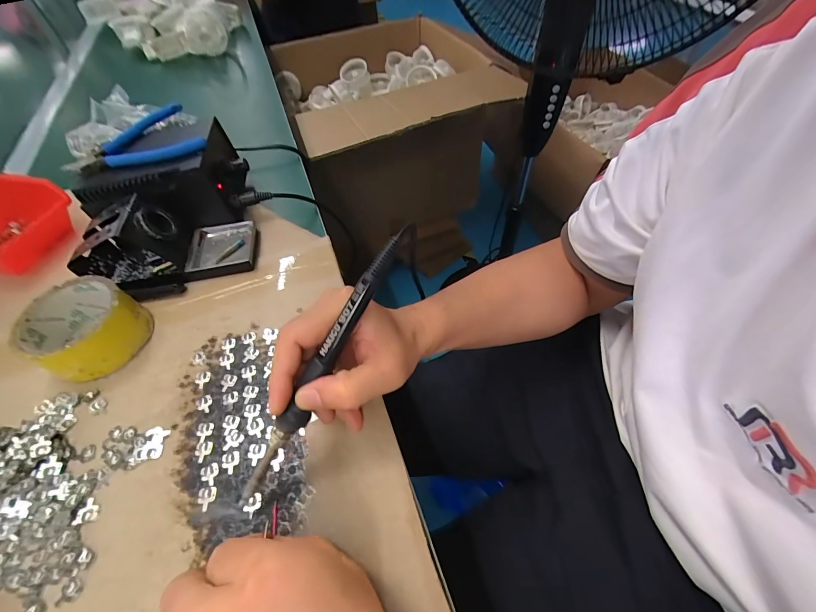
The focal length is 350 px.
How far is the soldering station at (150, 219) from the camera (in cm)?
39.2
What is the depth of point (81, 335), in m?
0.301
